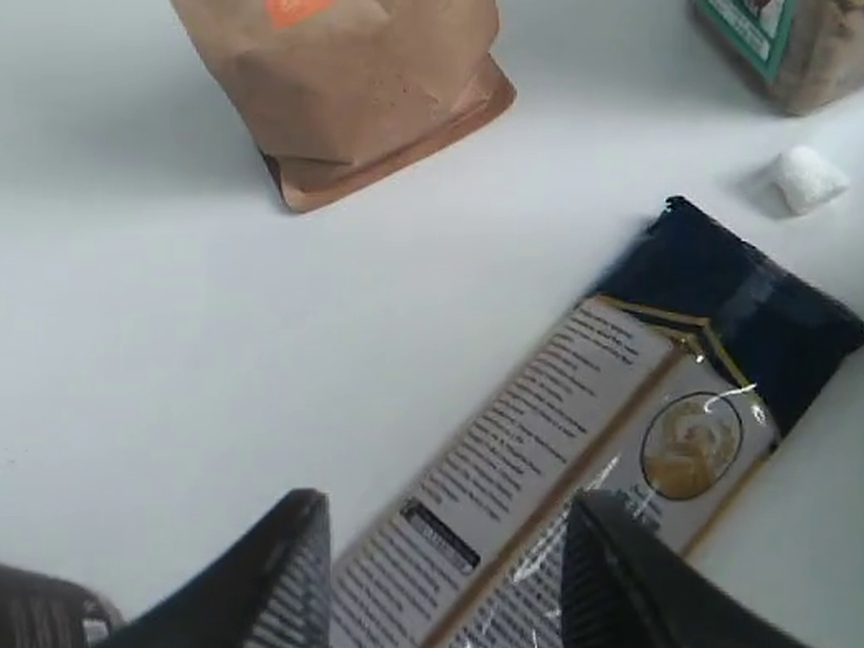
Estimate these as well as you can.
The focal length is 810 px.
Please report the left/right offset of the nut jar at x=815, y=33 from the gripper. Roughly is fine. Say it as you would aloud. Right by sixteen centimetres
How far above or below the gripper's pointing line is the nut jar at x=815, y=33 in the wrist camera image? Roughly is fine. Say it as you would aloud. Up by eight centimetres
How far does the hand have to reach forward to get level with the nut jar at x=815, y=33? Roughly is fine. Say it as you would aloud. Twenty-six centimetres
